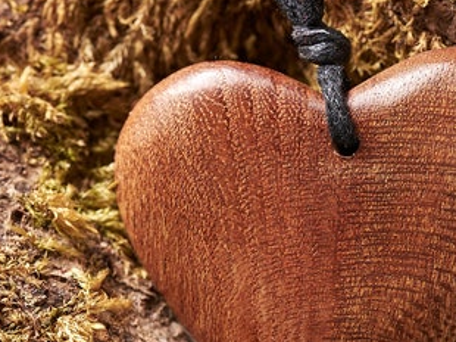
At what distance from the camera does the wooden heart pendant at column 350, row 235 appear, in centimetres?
15.7 centimetres
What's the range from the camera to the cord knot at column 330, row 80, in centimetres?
15.8 centimetres
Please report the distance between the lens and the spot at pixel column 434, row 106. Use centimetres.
15.6 centimetres
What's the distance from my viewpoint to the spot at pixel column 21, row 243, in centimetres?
16.1 centimetres
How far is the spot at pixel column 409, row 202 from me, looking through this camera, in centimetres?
15.6 centimetres
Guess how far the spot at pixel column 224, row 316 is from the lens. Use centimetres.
16.0 centimetres
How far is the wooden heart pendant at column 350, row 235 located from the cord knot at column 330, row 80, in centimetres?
1.5 centimetres
